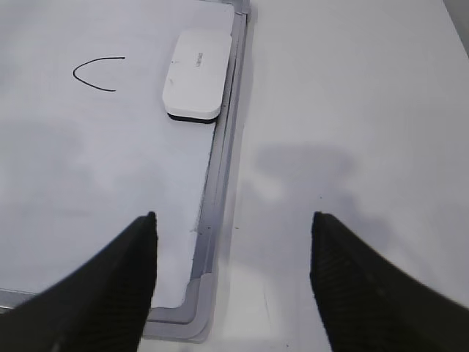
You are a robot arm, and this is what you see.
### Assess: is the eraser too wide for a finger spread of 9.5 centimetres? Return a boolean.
False

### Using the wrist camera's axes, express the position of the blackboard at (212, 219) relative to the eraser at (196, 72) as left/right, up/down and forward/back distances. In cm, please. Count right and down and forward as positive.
(2.1, 14.6, -5.8)

